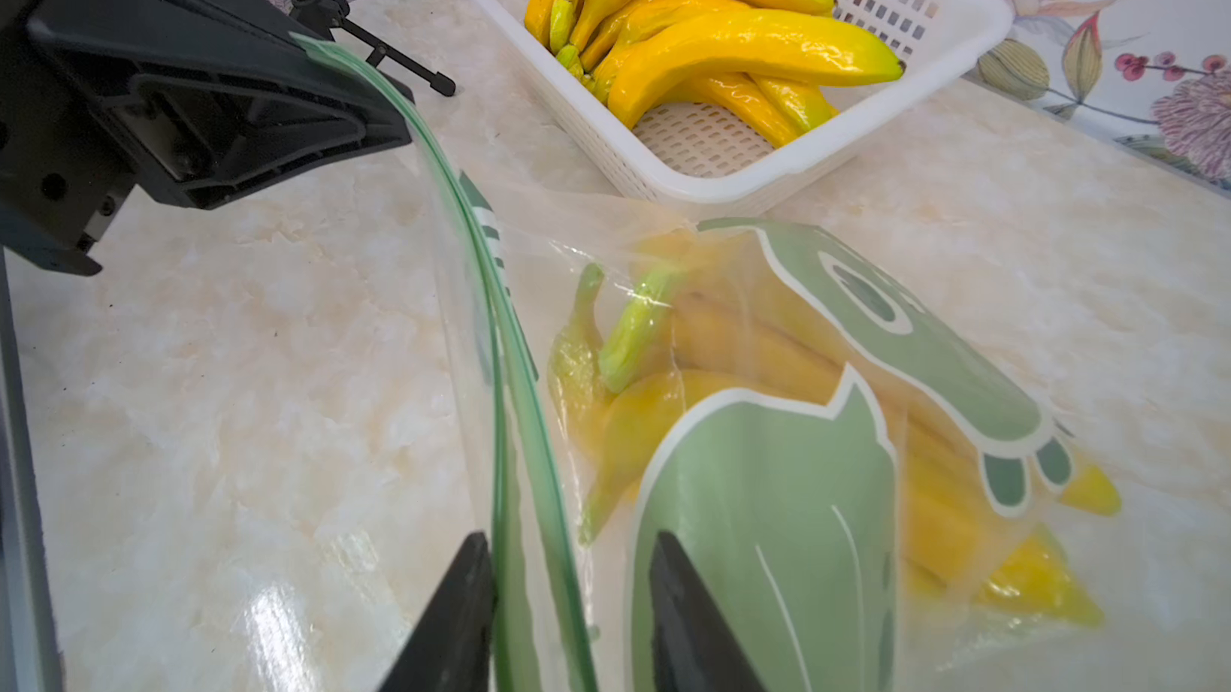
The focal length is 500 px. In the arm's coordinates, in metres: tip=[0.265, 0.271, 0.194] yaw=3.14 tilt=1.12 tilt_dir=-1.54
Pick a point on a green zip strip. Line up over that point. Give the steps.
Green zip strip: at (516, 661)
Spot straight below the gripper: (605, 645)
Error right in the image ≈ -0.011 m
Error up in the image ≈ -0.013 m
Image right, in the arm's axes = (cos(yaw), sin(yaw)) = (cos(3.14), sin(3.14)) = (-1.000, 0.002)
Image up, in the arm's axes = (-sin(yaw), cos(yaw)) = (-0.002, -1.000)
Move = error right × image right + error up × image up = -0.011 × (-1.000, 0.002) + (-0.013) × (-0.002, -1.000) = (0.011, 0.013) m
Goal = tip + move = (0.265, 0.271) + (0.011, 0.013) = (0.276, 0.284) m
Length of the move = √(0.011² + 0.013²) = 0.017 m
Lined up before the move (within 0.02 m)? 0.017 < 0.02, so yes
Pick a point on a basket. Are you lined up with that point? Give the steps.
Basket: at (692, 160)
Spot straight below the gripper: (605, 645)
Error right in the image ≈ 0.077 m
Error up in the image ≈ 0.298 m
Image right, in the arm's axes = (cos(yaw), sin(yaw)) = (cos(3.14), sin(3.14)) = (-1.000, 0.002)
Image up, in the arm's axes = (-sin(yaw), cos(yaw)) = (-0.002, -1.000)
Move = error right × image right + error up × image up = 0.077 × (-1.000, 0.002) + 0.298 × (-0.002, -1.000) = (-0.078, -0.298) m
Goal = tip + move = (0.265, 0.271) + (-0.078, -0.298) = (0.187, -0.027) m
Length of the move = √((-0.078)² + (-0.298)²) = 0.308 m
Lined up (within 0.02 m)? 0.308 ≥ 0.02, so no
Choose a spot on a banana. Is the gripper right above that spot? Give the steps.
Banana: at (762, 41)
Spot straight below the gripper: (605, 645)
Error right in the image ≈ 0.104 m
Error up in the image ≈ 0.273 m
Image right, in the arm's axes = (cos(yaw), sin(yaw)) = (cos(3.14), sin(3.14)) = (-1.000, 0.002)
Image up, in the arm's axes = (-sin(yaw), cos(yaw)) = (-0.002, -1.000)
Move = error right × image right + error up × image up = 0.104 × (-1.000, 0.002) + 0.273 × (-0.002, -1.000) = (-0.105, -0.273) m
Goal = tip + move = (0.265, 0.271) + (-0.105, -0.273) = (0.160, -0.002) m
Length of the move = √((-0.105)² + (-0.273)²) = 0.292 m
Lined up (within 0.02 m)? 0.292 ≥ 0.02, so no
